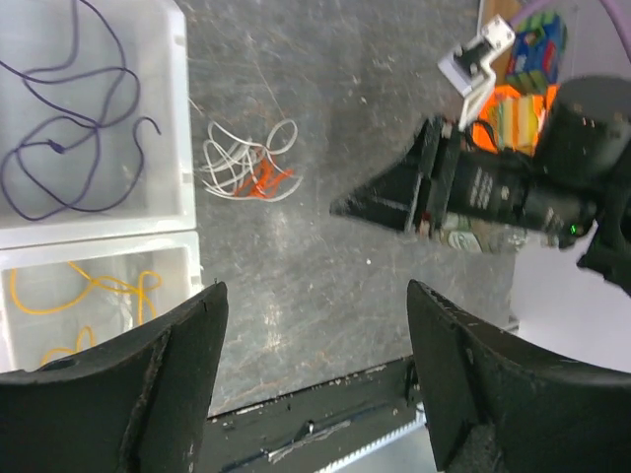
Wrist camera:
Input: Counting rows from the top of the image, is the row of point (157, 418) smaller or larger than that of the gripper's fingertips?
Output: The row number is larger for point (157, 418).
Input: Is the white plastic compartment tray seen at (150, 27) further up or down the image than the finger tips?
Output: The white plastic compartment tray seen at (150, 27) is further up in the image.
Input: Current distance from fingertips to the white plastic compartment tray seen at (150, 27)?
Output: Looks like 23.2 cm.
